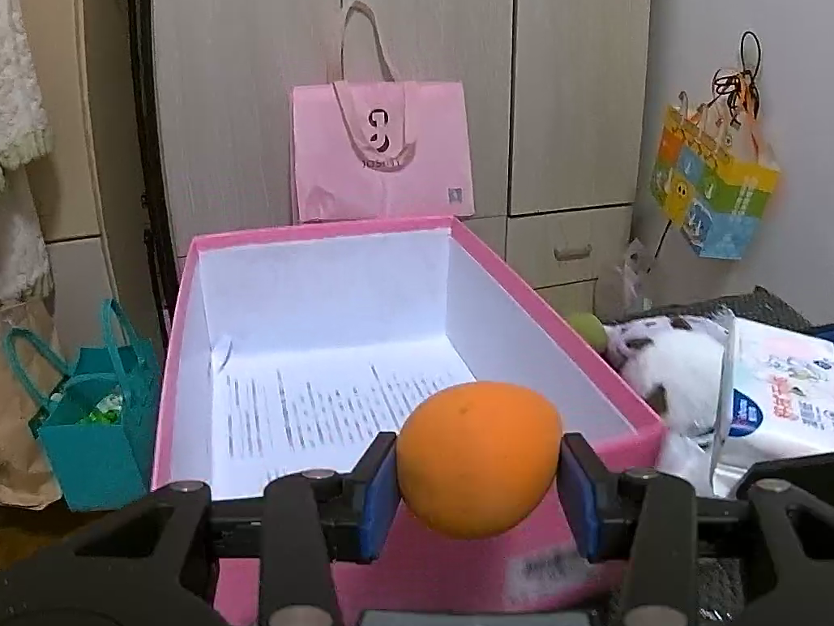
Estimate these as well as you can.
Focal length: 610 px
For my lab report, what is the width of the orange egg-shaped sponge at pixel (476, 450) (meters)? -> 0.036
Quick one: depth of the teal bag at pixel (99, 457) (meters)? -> 0.831
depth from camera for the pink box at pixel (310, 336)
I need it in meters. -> 0.478
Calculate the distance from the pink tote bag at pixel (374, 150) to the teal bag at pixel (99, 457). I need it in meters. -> 0.705
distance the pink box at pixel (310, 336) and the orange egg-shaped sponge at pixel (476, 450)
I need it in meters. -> 0.375
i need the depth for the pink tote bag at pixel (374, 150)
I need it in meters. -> 1.023
